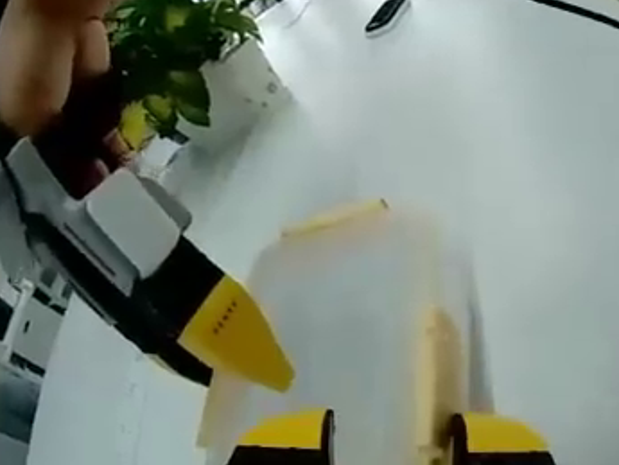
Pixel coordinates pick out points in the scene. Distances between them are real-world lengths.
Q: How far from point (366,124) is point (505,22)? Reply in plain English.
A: The distance is about 0.206 m.
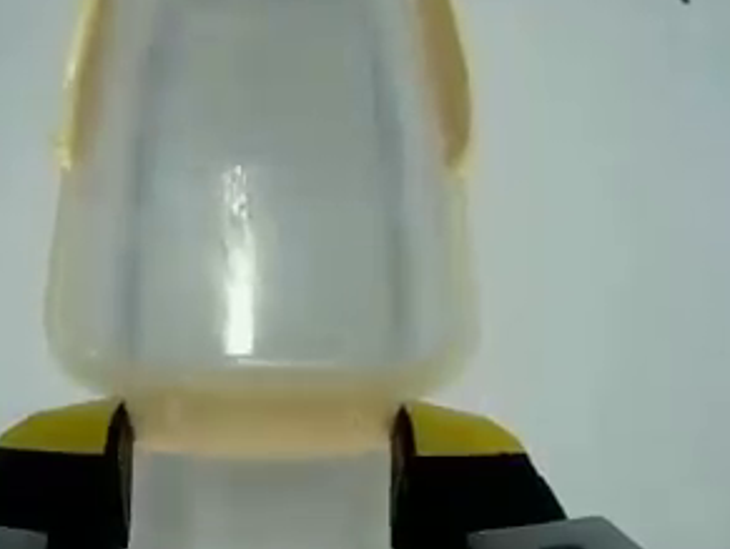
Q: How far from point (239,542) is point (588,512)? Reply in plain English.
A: The distance is about 0.145 m.
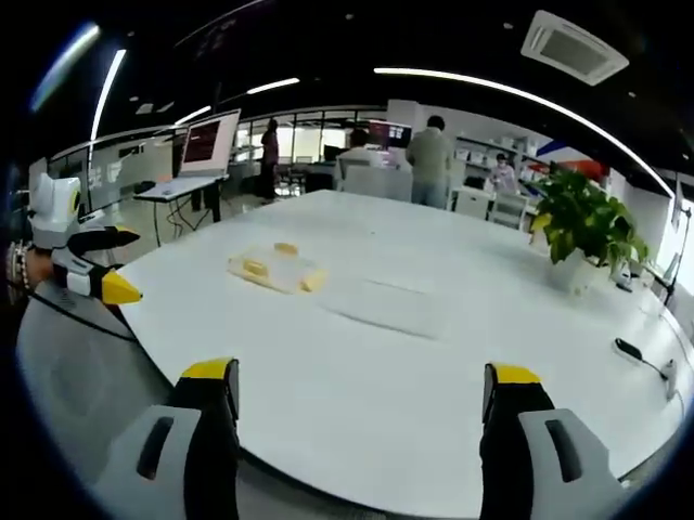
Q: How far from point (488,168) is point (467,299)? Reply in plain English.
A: The distance is about 5.992 m.
